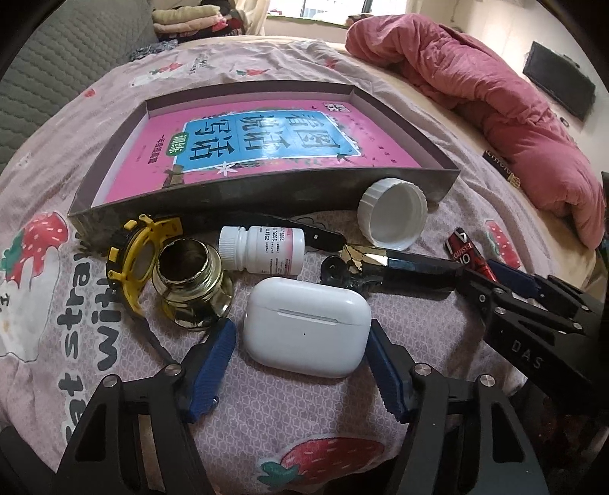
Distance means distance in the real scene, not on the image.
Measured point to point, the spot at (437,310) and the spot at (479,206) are 133 mm apart.
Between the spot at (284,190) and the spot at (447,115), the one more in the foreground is the spot at (284,190).
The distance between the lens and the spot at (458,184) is 189 mm.
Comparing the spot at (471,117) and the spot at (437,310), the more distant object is the spot at (471,117).
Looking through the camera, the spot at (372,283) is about 126 mm away.
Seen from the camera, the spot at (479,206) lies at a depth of 180 mm.
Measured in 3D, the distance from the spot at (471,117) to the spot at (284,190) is 750 mm.
